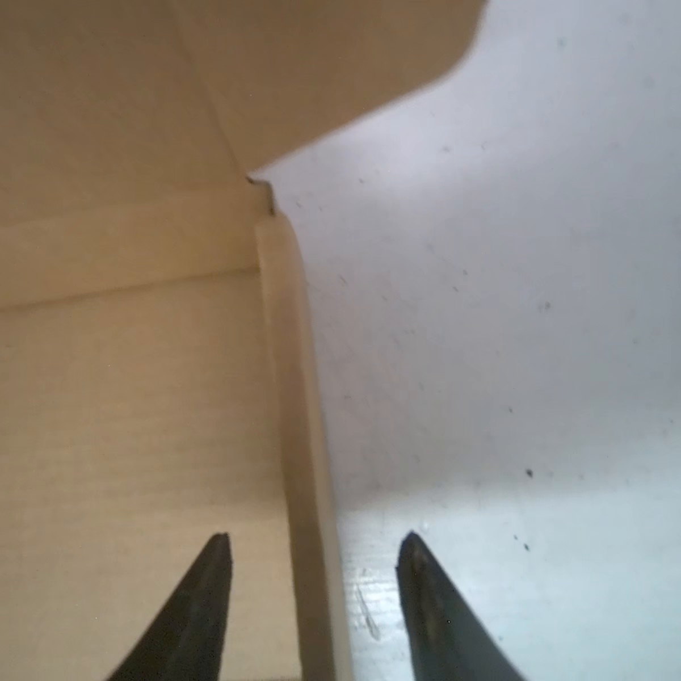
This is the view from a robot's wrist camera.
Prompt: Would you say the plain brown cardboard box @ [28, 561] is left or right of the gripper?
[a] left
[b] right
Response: [a] left

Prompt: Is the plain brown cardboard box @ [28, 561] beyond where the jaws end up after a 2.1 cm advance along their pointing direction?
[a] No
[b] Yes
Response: [b] Yes

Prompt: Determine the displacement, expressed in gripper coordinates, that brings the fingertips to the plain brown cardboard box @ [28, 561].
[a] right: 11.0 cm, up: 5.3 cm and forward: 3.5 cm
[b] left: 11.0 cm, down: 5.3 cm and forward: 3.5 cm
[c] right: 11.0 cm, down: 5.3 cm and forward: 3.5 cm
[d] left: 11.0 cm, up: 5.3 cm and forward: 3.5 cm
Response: [b] left: 11.0 cm, down: 5.3 cm and forward: 3.5 cm

